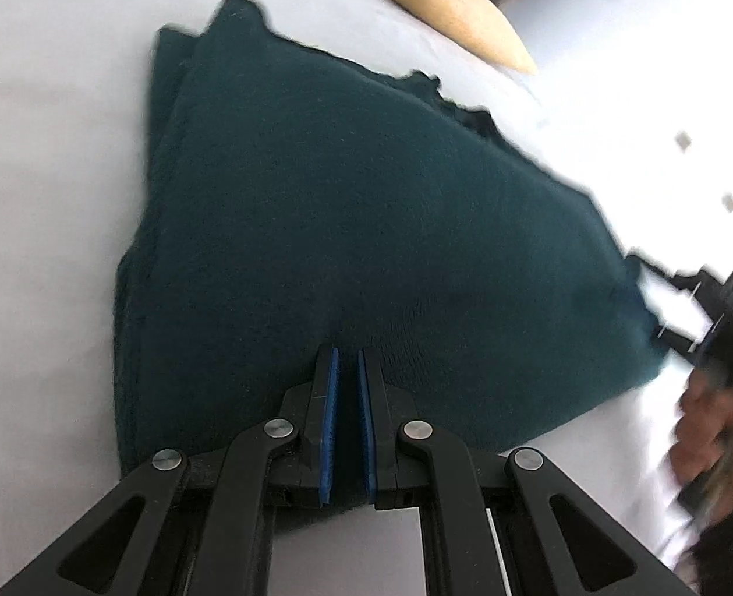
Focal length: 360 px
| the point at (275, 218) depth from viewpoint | 12.7 cm |
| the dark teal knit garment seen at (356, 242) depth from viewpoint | 14.2 cm |
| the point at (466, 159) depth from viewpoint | 20.8 cm |
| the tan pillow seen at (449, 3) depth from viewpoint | 53.0 cm |
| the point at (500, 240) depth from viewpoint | 20.3 cm |
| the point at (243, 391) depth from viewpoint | 10.5 cm |
